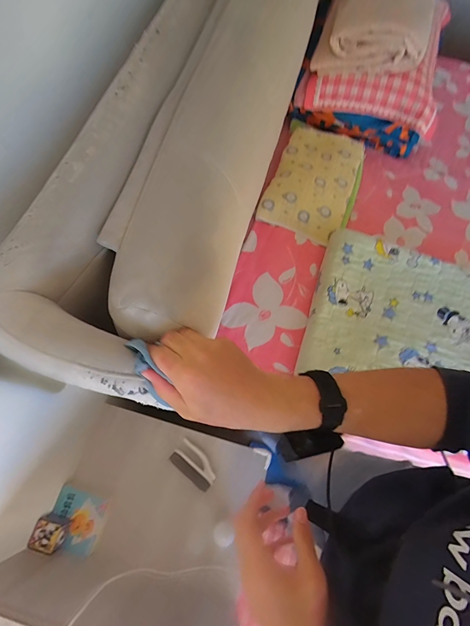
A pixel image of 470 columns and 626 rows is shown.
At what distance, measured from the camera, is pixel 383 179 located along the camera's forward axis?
1076mm

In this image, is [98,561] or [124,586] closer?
[124,586]

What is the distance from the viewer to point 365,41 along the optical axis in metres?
0.908

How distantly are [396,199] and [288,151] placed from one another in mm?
400

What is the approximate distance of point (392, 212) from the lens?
1.036 metres

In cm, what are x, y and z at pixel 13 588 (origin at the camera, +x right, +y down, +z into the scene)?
(-37.8, 47.0, 54.2)

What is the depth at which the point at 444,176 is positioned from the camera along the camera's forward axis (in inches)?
42.60

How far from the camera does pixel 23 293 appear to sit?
0.330 metres

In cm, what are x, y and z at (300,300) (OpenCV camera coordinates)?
(20.3, -4.0, 97.8)

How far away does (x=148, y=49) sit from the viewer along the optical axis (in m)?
0.482

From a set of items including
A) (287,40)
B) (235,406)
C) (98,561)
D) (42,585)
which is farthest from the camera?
(287,40)

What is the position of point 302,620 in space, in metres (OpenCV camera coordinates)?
(0.063, 0.287, 0.296)

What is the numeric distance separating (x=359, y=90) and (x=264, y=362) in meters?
0.915

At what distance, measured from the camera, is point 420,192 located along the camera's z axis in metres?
1.074

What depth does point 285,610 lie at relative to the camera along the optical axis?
300mm

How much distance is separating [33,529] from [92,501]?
4.84 inches

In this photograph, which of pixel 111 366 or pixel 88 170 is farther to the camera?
pixel 88 170

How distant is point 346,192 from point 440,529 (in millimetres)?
940

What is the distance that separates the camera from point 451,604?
0.246 metres

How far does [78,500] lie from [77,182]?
2.434 feet

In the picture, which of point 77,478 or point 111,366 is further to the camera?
point 77,478

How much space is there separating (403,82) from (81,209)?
41.82 inches

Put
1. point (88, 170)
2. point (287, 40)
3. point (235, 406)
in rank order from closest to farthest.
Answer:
point (235, 406) → point (88, 170) → point (287, 40)
